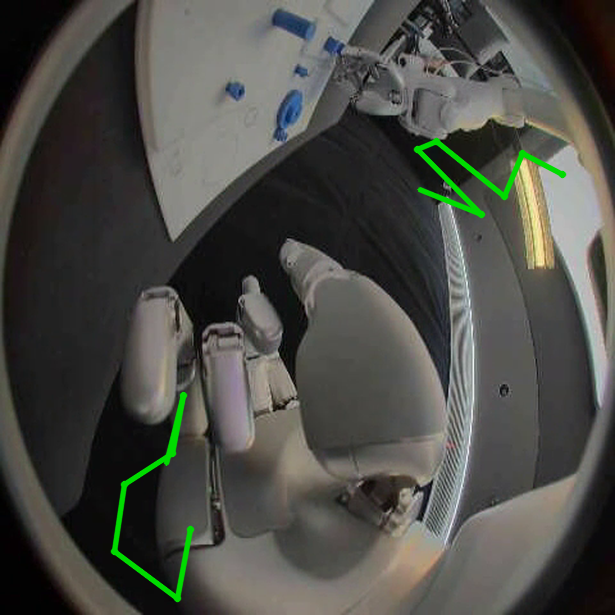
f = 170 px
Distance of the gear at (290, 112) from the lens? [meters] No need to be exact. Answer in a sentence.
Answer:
It's 0.22 meters away.
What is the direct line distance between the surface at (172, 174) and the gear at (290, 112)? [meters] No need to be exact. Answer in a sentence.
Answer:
They're about 0.22 meters apart.
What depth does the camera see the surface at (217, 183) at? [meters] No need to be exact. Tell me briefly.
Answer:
Roughly 0.21 meters.
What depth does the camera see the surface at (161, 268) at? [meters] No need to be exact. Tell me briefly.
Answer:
0.20 meters or so.
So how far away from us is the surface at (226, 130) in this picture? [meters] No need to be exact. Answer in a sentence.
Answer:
The surface at (226, 130) sits about 0.15 meters away.
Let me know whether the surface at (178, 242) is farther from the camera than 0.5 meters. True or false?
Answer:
False
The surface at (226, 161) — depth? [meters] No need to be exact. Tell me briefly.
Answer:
0.20 meters from the camera.
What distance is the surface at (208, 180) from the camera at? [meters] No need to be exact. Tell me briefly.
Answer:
0.19 meters, roughly.
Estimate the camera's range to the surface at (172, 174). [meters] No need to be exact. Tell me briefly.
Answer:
Around 0.12 meters.
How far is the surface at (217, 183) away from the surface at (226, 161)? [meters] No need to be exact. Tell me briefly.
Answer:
Approximately 0.03 meters.
